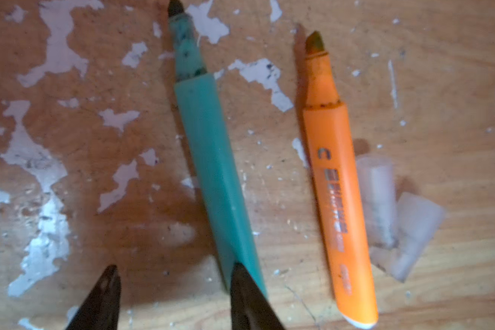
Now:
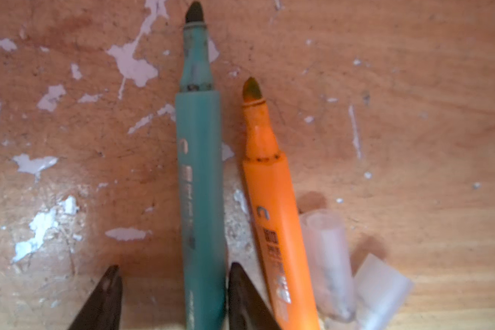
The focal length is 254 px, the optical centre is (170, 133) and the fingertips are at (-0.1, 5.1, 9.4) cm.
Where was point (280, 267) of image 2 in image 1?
[340, 201]
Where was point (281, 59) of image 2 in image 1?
[333, 18]
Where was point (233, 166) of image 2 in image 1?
[293, 116]
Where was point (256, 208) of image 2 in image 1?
[316, 152]
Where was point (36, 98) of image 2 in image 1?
[121, 55]
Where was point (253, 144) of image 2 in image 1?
[316, 92]
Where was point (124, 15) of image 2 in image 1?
out of view
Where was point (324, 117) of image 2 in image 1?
[368, 71]
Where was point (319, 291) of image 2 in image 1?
[368, 223]
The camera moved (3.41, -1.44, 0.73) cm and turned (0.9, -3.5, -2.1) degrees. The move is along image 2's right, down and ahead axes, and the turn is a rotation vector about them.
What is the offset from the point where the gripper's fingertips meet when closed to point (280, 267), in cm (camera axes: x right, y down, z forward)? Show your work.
Same point in image 1: (340, 201)
Lens distortion: small
Without the rotation = (340, 201) rotated by (-0.9, 3.5, 2.1) degrees = (361, 215)
Disparity in x = 361 - 280 = 81 px
Pixels from centre = 361 - 170 = 191 px
Depth = (focal length · move right - pixels from centre · move ahead) / disparity = (254 · 3.41 - 191 · 0.73) / 81 = (866.14 - 139.43) / 81 = 726.71 / 81 = 9.0 cm
Right of the camera ≈ 3.9 cm
Down from the camera ≈ 4.4 cm
From the fingertips = (right, down, depth) - fingertips = (3.9, 4.4, 9.0) - (-0.1, 5.1, 9.4) = (4.0, -0.7, -0.4) cm
Between the fingers? maybe
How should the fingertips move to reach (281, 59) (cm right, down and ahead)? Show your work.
Same point in image 1: (333, 18)
Lens distortion: small
Without the rotation = (333, 18) rotated by (-0.9, 3.5, 2.1) degrees = (359, 24)
Disparity in x = 359 - 281 = 78 px
Pixels from centre = 359 - 170 = 189 px
Depth = (focal length · move right - pixels from centre · move ahead) / disparity = (254 · 3.41 - 189 · 0.73) / 78 = (866.14 - 137.97) / 78 = 728.17 / 78 = 9.3 cm
Right of the camera ≈ 4.1 cm
Down from the camera ≈ -2.5 cm
From the fingertips = (right, down, depth) - fingertips = (4.1, -2.5, 9.3) - (-0.1, 5.1, 9.4) = (4.2, -7.6, -0.1) cm
Between the fingers? no
